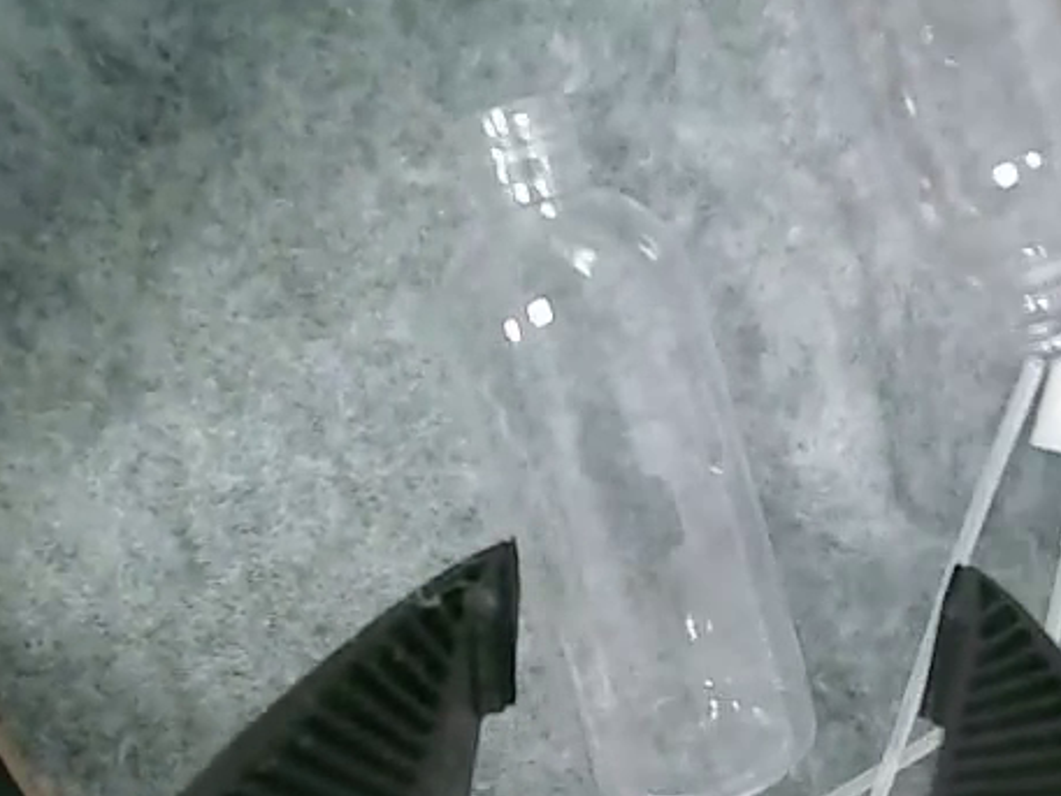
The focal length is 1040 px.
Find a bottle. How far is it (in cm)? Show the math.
Pixel: (569, 288)
Opposite edges: (514, 484), (734, 423)
Span in pixels = sqrt((734 - 514)^2 + (484 - 423)^2) = 228 px
True span ≈ 4.2 cm
Depth = focal length * true span / span in pixels = 1040 * 4.2 / 228 = 19.2 cm
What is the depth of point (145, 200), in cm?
17.8
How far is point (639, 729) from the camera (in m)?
0.203
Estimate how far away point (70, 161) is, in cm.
17.6
